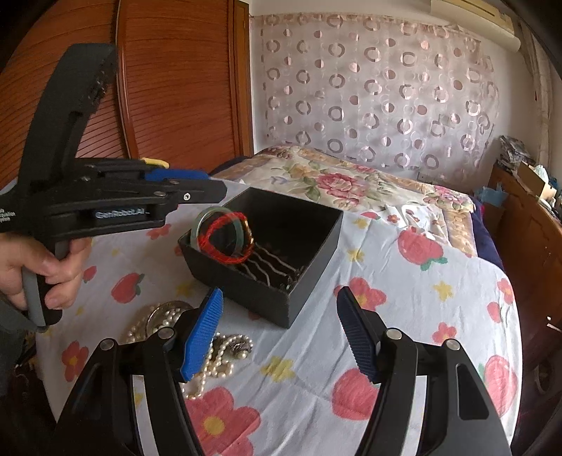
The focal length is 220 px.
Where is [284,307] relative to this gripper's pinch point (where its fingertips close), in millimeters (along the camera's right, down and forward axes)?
(2, 18, 31)

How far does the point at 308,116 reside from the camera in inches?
72.74

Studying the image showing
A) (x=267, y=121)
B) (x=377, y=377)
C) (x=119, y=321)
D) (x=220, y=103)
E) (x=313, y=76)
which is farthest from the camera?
(x=267, y=121)

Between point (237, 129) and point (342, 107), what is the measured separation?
1.050m

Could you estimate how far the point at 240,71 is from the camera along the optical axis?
1025 mm

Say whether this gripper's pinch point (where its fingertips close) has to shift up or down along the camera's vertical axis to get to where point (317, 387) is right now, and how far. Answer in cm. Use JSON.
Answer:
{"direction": "down", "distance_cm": 8.3}

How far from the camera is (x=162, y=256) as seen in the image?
0.263 m

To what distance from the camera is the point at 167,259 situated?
0.259m

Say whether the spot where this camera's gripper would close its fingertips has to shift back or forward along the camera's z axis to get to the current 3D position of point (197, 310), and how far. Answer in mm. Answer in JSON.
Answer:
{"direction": "back", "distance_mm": 41}

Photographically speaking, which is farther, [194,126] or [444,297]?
[194,126]

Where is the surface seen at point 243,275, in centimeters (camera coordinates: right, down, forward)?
(-2.8, 3.0, 16.3)

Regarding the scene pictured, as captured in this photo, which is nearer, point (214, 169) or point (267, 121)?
point (214, 169)

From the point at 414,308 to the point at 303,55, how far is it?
217.2cm

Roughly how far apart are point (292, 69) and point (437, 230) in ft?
6.152

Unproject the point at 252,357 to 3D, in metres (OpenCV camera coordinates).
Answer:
(-0.023, 0.103, 0.163)

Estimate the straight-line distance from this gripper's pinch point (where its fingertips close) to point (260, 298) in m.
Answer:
0.046

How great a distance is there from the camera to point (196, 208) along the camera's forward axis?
0.358 metres

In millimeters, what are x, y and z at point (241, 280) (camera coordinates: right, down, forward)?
(-31, 35, 169)

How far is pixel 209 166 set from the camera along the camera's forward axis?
45.12 inches

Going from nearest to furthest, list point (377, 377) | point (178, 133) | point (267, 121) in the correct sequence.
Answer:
1. point (377, 377)
2. point (178, 133)
3. point (267, 121)

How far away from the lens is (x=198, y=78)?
0.821 m

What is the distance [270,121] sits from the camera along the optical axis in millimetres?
2044

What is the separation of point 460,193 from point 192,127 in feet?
5.063

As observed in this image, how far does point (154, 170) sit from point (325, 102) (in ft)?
6.579

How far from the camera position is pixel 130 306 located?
197 mm

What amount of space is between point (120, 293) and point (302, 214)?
0.823ft
